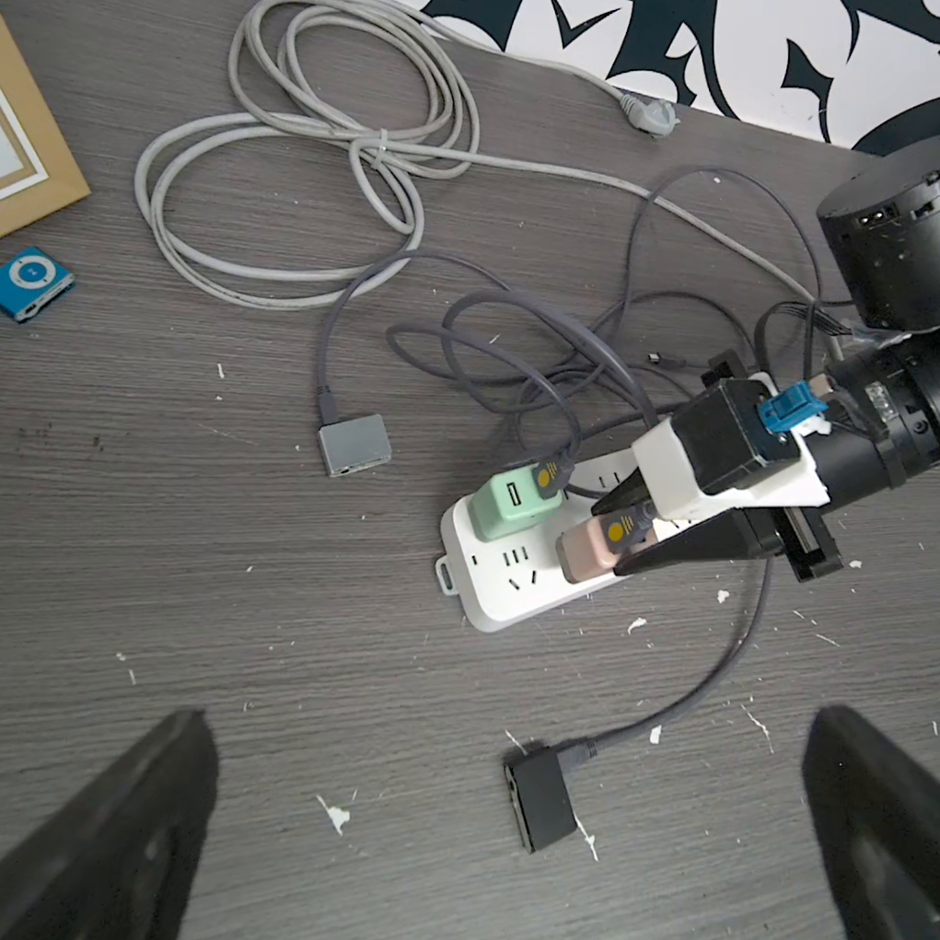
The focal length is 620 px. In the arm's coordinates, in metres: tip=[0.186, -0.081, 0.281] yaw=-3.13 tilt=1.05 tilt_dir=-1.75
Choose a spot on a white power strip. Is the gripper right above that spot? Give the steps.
White power strip: at (504, 574)
Where the gripper would land: (327, 785)
Gap right in the picture ≈ 0.081 m
Gap up in the picture ≈ 0.098 m
Picture right, in the arm's axes = (cos(yaw), sin(yaw)) = (cos(-3.13), sin(-3.13)) = (-1.000, -0.012)
Picture up, in the arm's axes = (-sin(yaw), cos(yaw)) = (0.012, -1.000)
Move = gap right × picture right + gap up × picture up = 0.081 × (-1.000, -0.012) + 0.098 × (0.012, -1.000) = (-0.080, -0.099) m
New position = tip + move = (0.186, -0.081) + (-0.080, -0.099) = (0.106, -0.180) m
Distance to move = √((-0.080)² + (-0.099)²) = 0.127 m
Lined up (within 0.02 m)? 0.127 ≥ 0.02, so no
